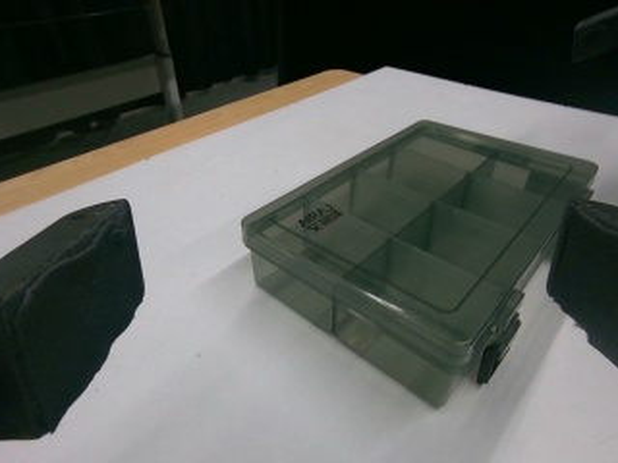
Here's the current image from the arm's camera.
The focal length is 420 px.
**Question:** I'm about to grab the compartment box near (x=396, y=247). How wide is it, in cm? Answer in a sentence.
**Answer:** Measured across, the compartment box near (x=396, y=247) comes to 13.4 cm.

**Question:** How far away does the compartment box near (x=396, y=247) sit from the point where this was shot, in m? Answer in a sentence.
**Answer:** The distance from the camera to the compartment box near (x=396, y=247) is 0.222 m.

